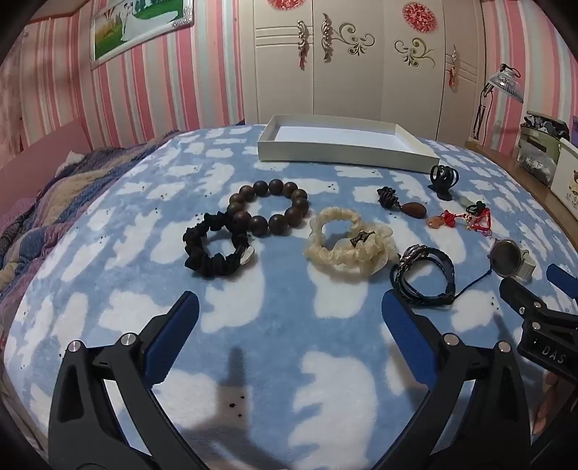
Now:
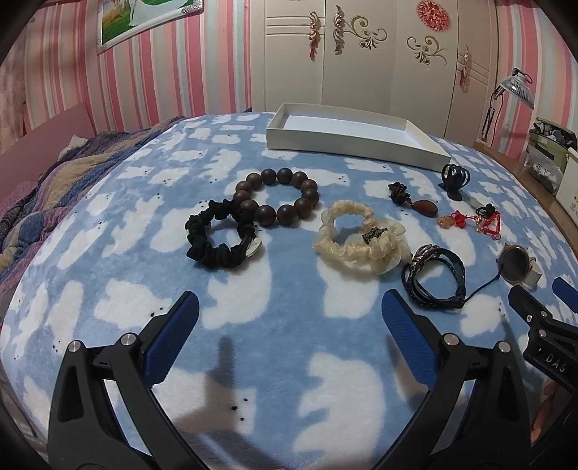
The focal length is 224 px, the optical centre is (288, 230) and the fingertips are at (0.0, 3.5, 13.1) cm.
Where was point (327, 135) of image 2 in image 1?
[317, 145]
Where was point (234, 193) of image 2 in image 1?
[228, 206]
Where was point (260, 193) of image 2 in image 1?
[253, 205]
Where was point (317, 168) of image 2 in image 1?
[308, 177]
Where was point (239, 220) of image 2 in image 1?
[233, 230]
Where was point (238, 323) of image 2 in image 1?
[234, 326]
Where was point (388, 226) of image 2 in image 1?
[376, 230]
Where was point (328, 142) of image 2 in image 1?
[318, 152]
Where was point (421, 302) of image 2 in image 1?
[409, 300]
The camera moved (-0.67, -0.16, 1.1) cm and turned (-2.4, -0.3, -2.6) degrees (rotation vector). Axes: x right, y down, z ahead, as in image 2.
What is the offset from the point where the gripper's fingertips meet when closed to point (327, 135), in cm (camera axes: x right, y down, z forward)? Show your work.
Same point in image 1: (317, 145)
Lens distortion: small
Corrected for the turn = (317, 145) rotated by (2.4, 0.3, 2.6) degrees = (323, 135)
Shift in x = 323 − 327 = -4 px, too small to triangulate
Estimated depth ≈ 32.0 cm
Right of the camera ≈ 5.9 cm
Down from the camera ≈ -14.6 cm
From the fingertips = (right, down, depth) − fingertips = (5.9, -14.6, 32.0) − (0.0, 3.5, 13.1) = (5.9, -18.1, 18.9) cm
Between the fingers? no
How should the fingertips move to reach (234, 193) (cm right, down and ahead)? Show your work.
Same point in image 1: (228, 206)
Lens distortion: small
Corrected for the turn = (228, 206) rotated by (2.4, 0.3, 2.6) degrees = (230, 194)
Shift in x = 230 − 234 = -4 px, too small to triangulate
Estimated depth ≈ 22.6 cm
Right of the camera ≈ -5.6 cm
Down from the camera ≈ -3.8 cm
From the fingertips = (right, down, depth) − fingertips = (-5.6, -3.8, 22.6) − (0.0, 3.5, 13.1) = (-5.6, -7.3, 9.5) cm
Between the fingers? no
